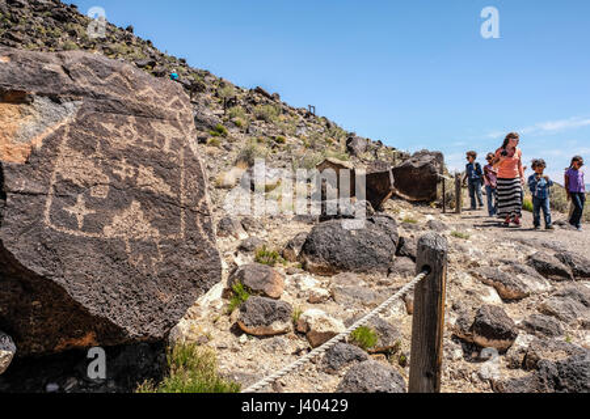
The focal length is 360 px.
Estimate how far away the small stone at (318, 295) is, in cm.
497.3
